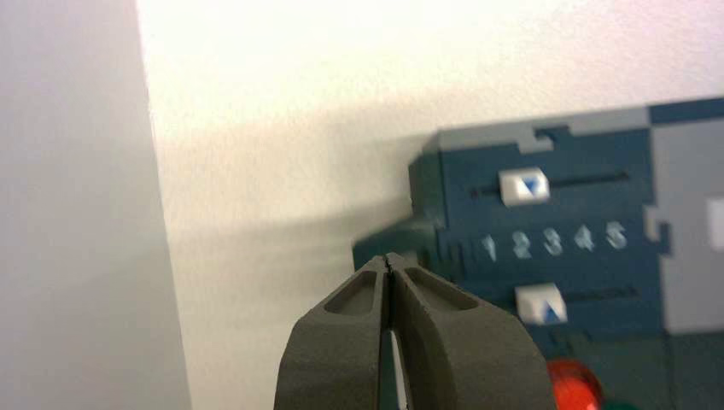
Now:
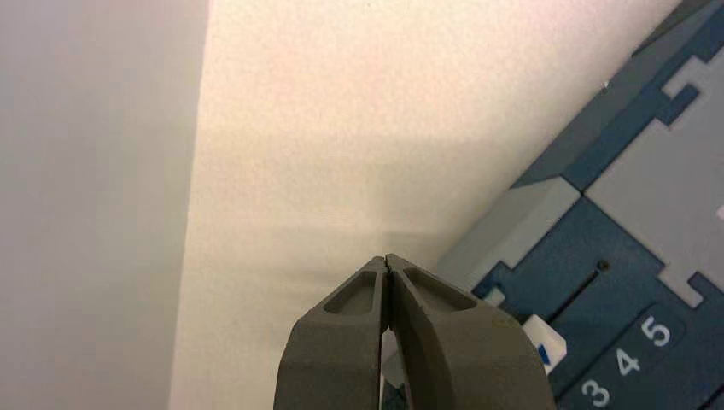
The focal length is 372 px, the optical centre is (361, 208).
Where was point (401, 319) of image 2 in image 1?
on the gripper
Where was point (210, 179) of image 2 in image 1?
[190, 300]
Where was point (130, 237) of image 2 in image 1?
[132, 362]
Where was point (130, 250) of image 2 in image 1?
[135, 374]
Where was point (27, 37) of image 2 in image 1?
out of view
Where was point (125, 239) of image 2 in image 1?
[128, 365]
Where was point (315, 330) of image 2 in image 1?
on the gripper
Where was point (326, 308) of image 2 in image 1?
on the gripper
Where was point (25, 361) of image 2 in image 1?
out of view
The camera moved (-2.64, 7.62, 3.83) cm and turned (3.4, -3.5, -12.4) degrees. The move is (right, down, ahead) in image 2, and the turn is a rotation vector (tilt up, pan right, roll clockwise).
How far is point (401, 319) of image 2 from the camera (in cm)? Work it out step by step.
In image 1: it moves with the camera, so can't triangulate
Depth ≈ 11.3 cm
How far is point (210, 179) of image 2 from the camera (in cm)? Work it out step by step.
In image 1: (190, 300)
Lens distortion: small
With the camera's turn undone = (190, 300) rotated by (-3.4, 3.5, 12.4) degrees = (197, 285)
Parallax in y = 285 - 179 = 106 px
Pixels from centre = 285 - 208 = 77 px
Depth = (focal length × move down - pixels from centre × move ahead) / parallax = (372 × 7.62 - 77 × 3.83) / 106 = (2834.64 - 294.91) / 106 = 2539.73 / 106 = 24.0 cm
